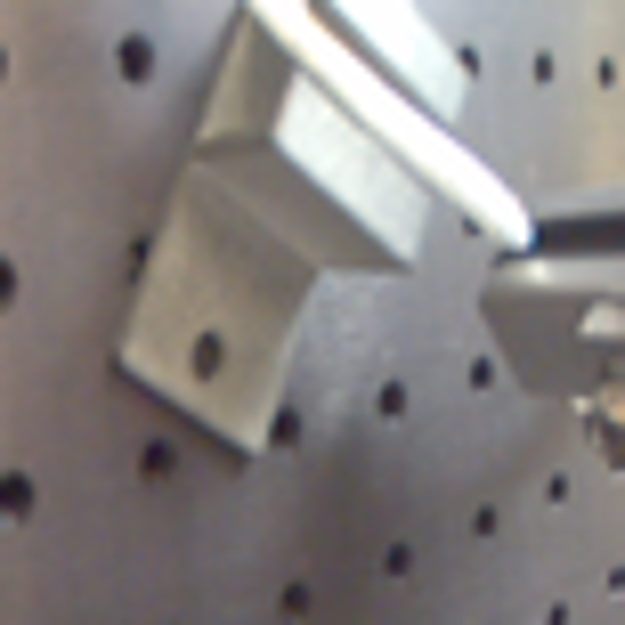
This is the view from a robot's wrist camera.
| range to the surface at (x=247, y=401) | 14.3 centimetres |
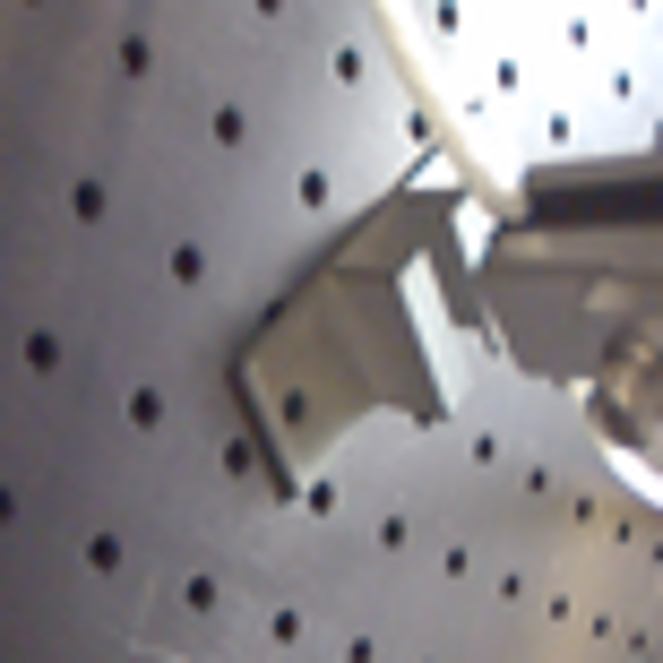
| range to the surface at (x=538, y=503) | 26.5 centimetres |
